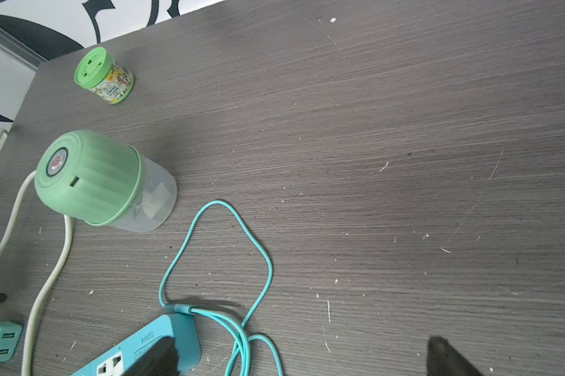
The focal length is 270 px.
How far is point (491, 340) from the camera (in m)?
0.193
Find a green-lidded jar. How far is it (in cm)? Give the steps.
Position in the image: (105, 77)
Opposite edges: (93, 92), (116, 62)
Size in pixels = √((116 − 93)² + (92 − 62)²) = 38 px
True size ≈ 5.9 cm
Distance from the camera = focal length × true size ÷ size in pixels = 270 × 5.9 ÷ 38 = 41.9 cm
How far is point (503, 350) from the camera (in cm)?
18.9
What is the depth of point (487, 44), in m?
0.268
